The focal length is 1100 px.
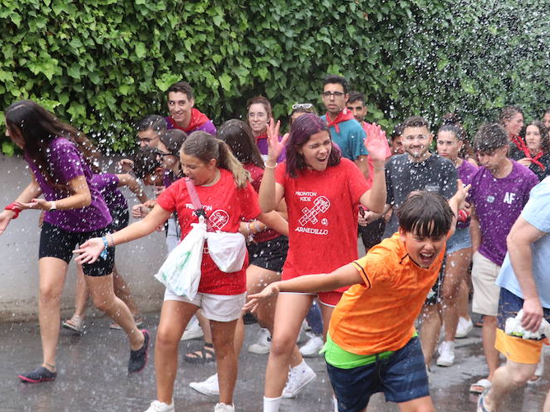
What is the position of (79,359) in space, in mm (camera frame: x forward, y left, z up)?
(8355, 1486, -1169)

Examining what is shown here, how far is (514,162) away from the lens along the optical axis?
7858 mm

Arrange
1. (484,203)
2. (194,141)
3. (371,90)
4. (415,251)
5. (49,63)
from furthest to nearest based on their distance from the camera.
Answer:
(371,90), (49,63), (484,203), (194,141), (415,251)

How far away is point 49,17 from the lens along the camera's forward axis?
30.9 feet

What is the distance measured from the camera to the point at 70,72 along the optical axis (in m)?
9.55

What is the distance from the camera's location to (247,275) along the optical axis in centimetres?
768

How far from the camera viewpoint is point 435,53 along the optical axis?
490 inches

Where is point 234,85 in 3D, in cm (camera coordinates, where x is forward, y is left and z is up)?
(1076, 40, 118)

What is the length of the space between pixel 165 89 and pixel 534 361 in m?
5.16

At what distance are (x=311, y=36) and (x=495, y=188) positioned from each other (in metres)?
4.08

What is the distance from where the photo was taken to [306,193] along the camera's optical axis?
6.46 meters

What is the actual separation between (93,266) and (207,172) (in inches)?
63.1

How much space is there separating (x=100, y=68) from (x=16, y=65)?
783mm

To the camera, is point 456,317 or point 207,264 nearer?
point 207,264

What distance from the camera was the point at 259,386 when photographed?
25.4 ft

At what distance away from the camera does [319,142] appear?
6303mm

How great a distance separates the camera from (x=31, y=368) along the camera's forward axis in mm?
8063

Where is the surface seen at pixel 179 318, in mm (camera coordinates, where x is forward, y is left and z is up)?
(6479, 566, -664)

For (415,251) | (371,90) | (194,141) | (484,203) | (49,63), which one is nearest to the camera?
(415,251)

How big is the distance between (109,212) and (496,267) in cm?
282

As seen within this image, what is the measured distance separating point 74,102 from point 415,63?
4.25 metres

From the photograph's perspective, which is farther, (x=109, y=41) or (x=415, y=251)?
(x=109, y=41)
